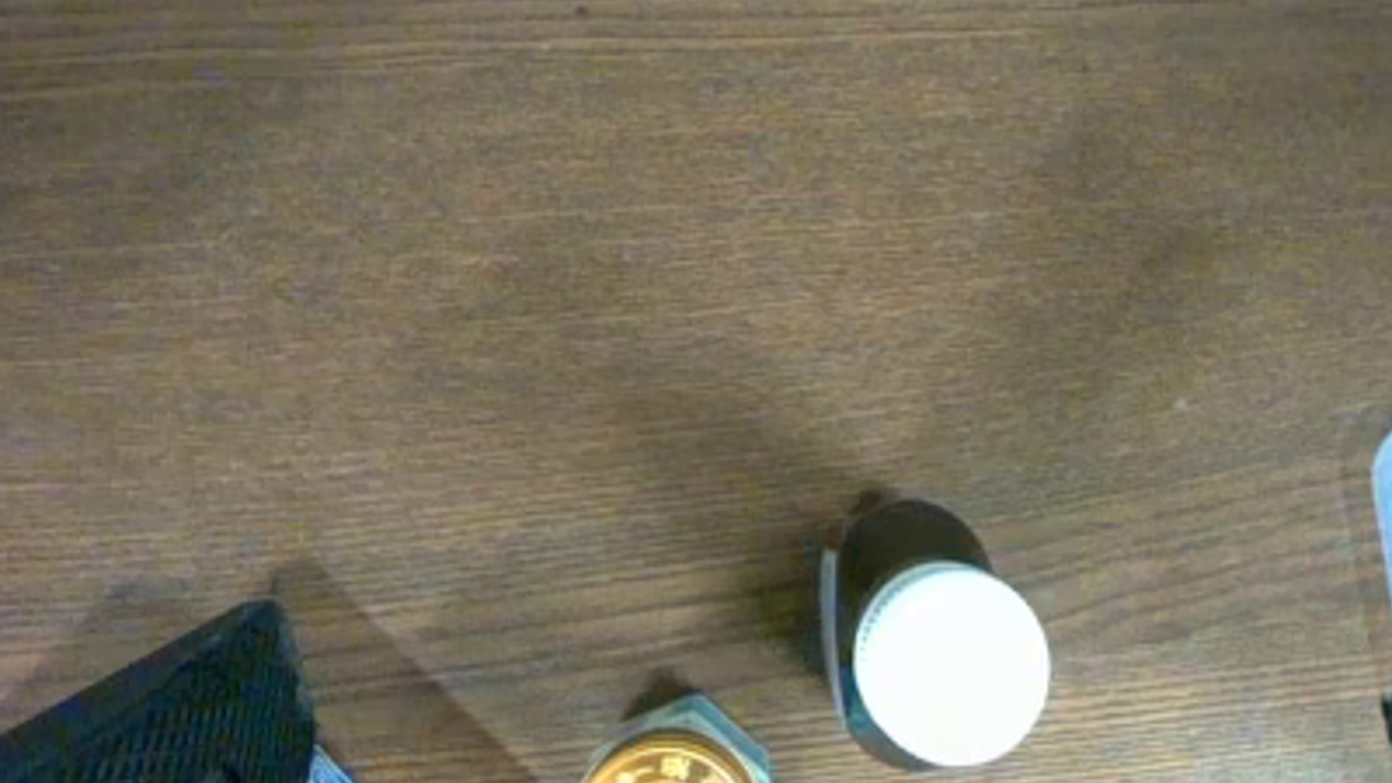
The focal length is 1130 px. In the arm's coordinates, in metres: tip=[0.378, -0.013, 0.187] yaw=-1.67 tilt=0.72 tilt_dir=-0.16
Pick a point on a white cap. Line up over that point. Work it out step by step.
White cap: at (948, 645)
Spot straight below the gripper: (809, 594)
Gap right in the picture ≈ 0.020 m
Gap up in the picture ≈ -0.004 m
Picture right, in the arm's axes = (cos(yaw), sin(yaw)) = (cos(-1.67), sin(-1.67)) = (-0.099, -0.995)
Picture up, in the arm's axes = (-sin(yaw), cos(yaw)) = (0.995, -0.099)
Move = gap right × picture right + gap up × picture up = 0.020 × (-0.099, -0.995) + (-0.004) × (0.995, -0.099) = (-0.006, -0.020) m
New position = tip + move = (0.378, -0.013) + (-0.006, -0.020) = (0.372, -0.033) m
Length of the move = √((-0.006)² + (-0.020)²) = 0.021 m
Lined up already (within 0.02 m)? 0.021 ≥ 0.02, so no
